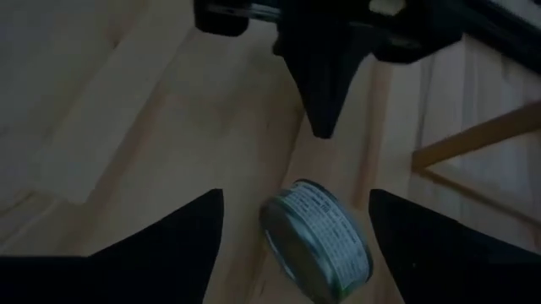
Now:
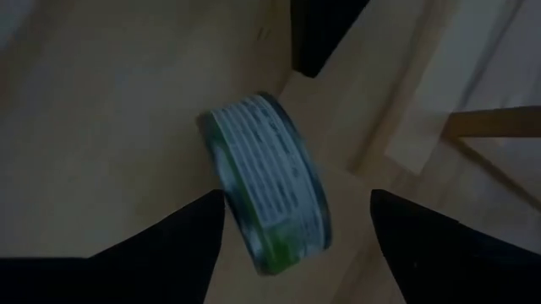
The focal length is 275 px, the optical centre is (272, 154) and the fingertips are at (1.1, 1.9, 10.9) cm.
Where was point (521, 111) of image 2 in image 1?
[465, 133]
